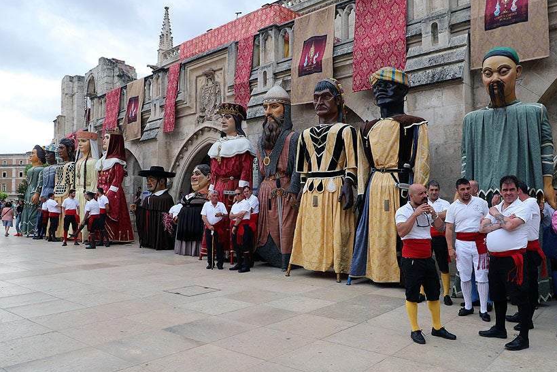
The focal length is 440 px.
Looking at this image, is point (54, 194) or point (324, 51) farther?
point (54, 194)

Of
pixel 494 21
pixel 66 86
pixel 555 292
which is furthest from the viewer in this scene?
pixel 66 86

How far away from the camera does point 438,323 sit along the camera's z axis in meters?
3.46

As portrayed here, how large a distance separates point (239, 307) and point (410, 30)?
5.02 metres

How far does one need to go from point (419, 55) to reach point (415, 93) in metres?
0.63

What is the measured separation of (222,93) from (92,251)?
4.65 metres

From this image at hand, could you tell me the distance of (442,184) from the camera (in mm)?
6058

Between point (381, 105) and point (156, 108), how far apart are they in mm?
8053

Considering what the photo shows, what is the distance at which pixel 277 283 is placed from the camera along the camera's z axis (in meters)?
5.77

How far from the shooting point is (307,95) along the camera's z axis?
816 cm

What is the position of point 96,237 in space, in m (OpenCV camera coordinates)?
(-4.77, 1.35, 11.69)

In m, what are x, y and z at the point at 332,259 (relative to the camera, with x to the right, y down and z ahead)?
(0.77, 1.04, 6.14)

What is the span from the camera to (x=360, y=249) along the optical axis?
227 inches

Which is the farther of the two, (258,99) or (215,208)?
(258,99)

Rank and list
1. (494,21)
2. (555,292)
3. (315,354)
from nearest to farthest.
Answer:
1. (315,354)
2. (555,292)
3. (494,21)

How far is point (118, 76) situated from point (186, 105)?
394 inches

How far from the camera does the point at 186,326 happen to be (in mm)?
3771

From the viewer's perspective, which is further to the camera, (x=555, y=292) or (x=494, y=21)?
(x=494, y=21)

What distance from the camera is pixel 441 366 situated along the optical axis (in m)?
2.81

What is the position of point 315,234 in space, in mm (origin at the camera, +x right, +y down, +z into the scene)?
(534, 694, 6307)

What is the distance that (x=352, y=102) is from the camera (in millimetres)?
7716

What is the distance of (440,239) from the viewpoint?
4.98 m

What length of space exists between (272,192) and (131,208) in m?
6.27
